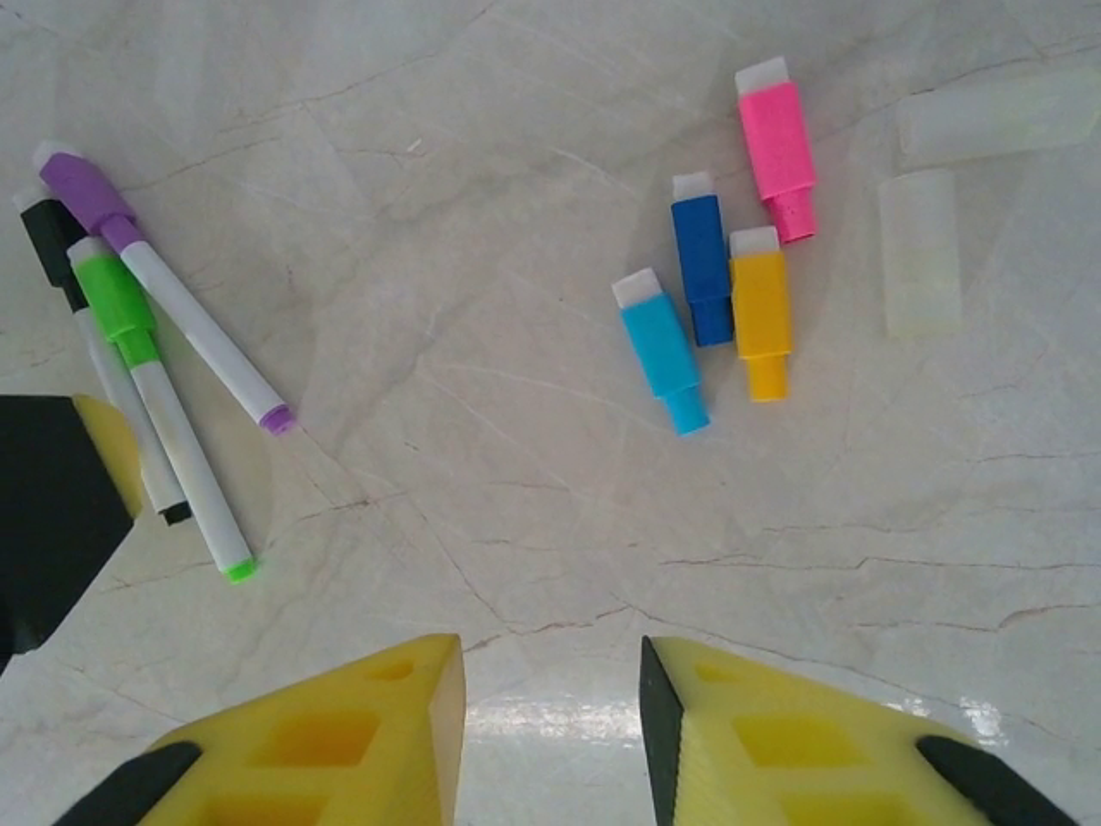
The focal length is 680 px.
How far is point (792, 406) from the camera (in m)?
0.17
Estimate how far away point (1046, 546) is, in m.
0.16
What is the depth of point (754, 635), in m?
0.18
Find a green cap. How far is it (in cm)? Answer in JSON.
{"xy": [112, 291], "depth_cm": 20.2}
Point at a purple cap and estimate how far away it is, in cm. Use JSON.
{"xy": [78, 181], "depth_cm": 20.1}
